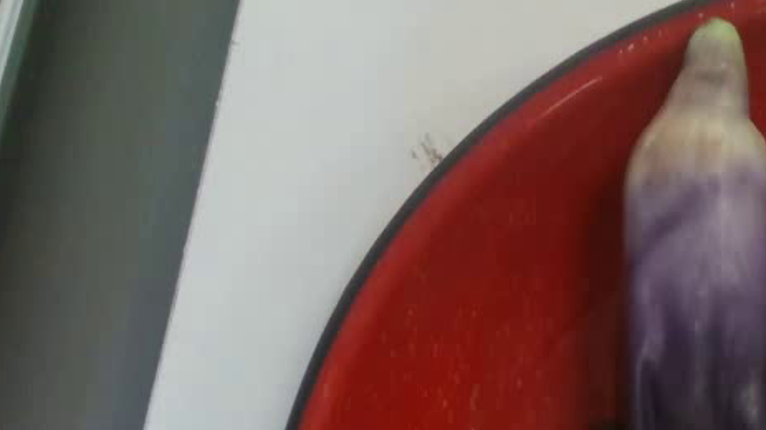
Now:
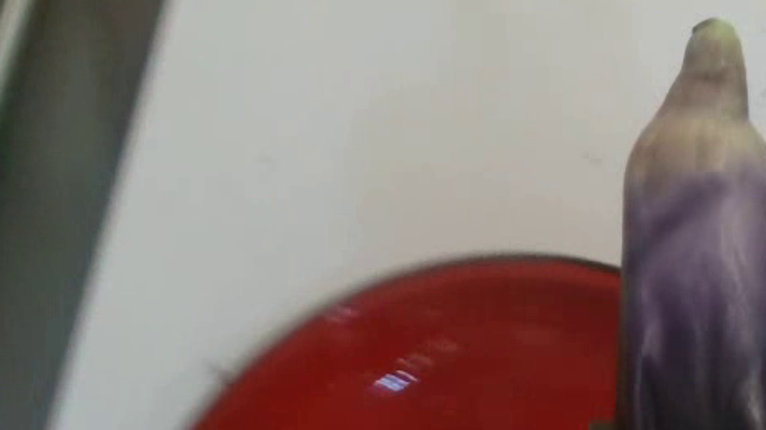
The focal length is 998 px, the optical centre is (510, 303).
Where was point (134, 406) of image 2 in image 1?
[320, 214]
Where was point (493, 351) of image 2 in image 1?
out of view
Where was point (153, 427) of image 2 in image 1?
[349, 247]
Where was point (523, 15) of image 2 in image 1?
out of view
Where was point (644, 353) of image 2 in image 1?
moved
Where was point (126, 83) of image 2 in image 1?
out of view
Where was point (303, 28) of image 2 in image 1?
out of view
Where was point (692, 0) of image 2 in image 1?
out of view
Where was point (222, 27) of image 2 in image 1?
out of view
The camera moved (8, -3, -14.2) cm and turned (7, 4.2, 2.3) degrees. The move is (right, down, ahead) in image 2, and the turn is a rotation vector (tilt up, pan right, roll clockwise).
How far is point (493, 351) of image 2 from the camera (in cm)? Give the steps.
Same point in image 1: out of view, so can't triangulate
Estimated depth ≈ 37.8 cm
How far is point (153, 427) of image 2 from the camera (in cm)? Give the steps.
Same point in image 1: (349, 247)
Lens distortion: small
Corrected for the turn = (349, 247) rotated by (-7, -4.2, -2.3) degrees = (273, 377)
Disparity in x = 273 − 153 = 120 px
Pixels from centre = 273 − 510 = -237 px
Depth = (focal length × move right − pixels from centre × move ahead) ÷ disparity = (998 × 8 − (-237) × (-14.2)) ÷ 120 = (7984 − 3365.4) ÷ 120 = 4618.6 ÷ 120 = 38.5 cm
